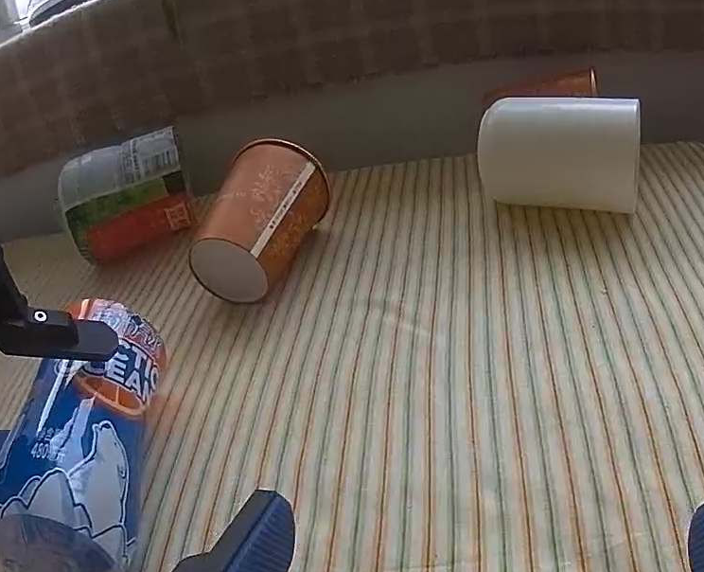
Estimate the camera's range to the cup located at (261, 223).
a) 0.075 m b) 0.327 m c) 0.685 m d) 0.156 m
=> b)
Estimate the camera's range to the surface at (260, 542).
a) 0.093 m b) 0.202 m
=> a)
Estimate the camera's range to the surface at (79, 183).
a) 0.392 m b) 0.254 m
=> a)
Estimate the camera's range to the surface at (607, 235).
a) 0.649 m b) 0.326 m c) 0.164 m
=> b)
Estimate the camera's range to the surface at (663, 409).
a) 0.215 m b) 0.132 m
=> a)
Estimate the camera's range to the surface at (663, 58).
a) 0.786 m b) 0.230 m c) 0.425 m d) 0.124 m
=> c)
